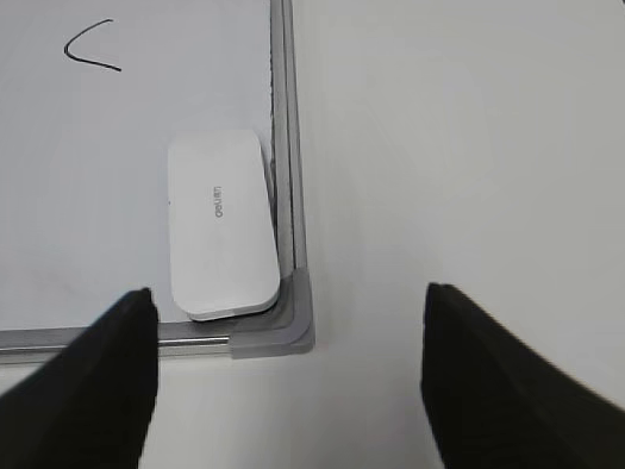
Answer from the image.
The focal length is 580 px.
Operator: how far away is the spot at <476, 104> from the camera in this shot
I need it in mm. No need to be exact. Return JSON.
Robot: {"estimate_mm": 433}
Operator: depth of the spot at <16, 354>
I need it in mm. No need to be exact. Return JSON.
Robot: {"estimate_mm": 333}
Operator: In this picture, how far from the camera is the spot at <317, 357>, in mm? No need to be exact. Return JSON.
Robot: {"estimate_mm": 334}
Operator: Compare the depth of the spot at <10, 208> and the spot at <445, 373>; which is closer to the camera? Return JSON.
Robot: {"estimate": "spot at <445, 373>"}
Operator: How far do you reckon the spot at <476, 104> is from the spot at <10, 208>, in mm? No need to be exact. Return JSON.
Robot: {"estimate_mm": 335}
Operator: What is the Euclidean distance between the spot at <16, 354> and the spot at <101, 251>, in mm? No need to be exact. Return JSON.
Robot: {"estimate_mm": 75}
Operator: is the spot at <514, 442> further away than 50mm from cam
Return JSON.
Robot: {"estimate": true}
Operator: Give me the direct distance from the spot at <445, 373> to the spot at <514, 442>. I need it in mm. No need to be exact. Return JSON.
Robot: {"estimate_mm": 26}
